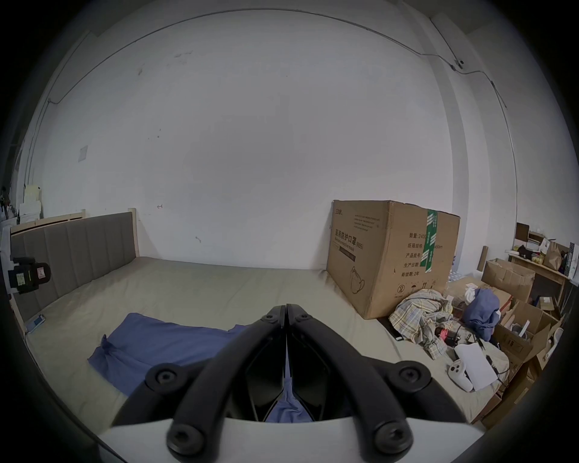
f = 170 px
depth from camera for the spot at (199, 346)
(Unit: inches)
I'd estimate 15.9 in.
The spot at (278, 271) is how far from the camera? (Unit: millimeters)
Maybe 1106 mm.
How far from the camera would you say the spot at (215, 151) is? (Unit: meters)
Looks like 1.011 m.
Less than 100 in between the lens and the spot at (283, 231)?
Yes.
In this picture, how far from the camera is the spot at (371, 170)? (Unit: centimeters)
Somewhere near 112.6 cm.
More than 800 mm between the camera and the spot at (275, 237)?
Yes.
